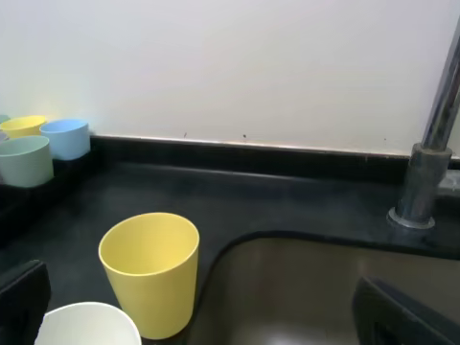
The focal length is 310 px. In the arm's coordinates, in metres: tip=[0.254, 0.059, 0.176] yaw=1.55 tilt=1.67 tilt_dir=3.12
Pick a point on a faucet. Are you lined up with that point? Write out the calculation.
Faucet: at (428, 178)
Where the gripper would land if lowered straight down: below the image
Error right in the image ≈ 0.238 m
Error up in the image ≈ 0.262 m
Image right, in the arm's axes = (cos(yaw), sin(yaw)) = (cos(1.55), sin(1.55)) = (0.021, 1.000)
Image up, in the arm's axes = (-sin(yaw), cos(yaw)) = (-1.000, 0.021)
Move = error right * image right + error up * image up = 0.238 * (0.021, 1.000) + 0.262 * (-1.000, 0.021) = (-0.257, 0.244) m
Target = tip + move = (0.254, 0.059) + (-0.257, 0.244) = (-0.003, 0.303) m
Distance to move = sqrt((-0.257)^2 + 0.244^2) = 0.354 m
Lined up (within 0.02 m)? 0.354 >= 0.02, so no
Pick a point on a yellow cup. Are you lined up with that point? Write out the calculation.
Yellow cup: at (148, 252)
Where the gripper would land if lowered straight down: below the image
Error right in the image ≈ -0.071 m
Error up in the image ≈ 0.147 m
Image right, in the arm's axes = (cos(yaw), sin(yaw)) = (cos(1.55), sin(1.55)) = (0.021, 1.000)
Image up, in the arm's axes = (-sin(yaw), cos(yaw)) = (-1.000, 0.021)
Move = error right * image right + error up * image up = -0.071 * (0.021, 1.000) + 0.147 * (-1.000, 0.021) = (-0.148, -0.068) m
Target = tip + move = (0.254, 0.059) + (-0.148, -0.068) = (0.106, -0.009) m
Distance to move = sqrt((-0.148)^2 + (-0.068)^2) = 0.163 m
Lined up (within 0.02 m)? 0.163 >= 0.02, so no
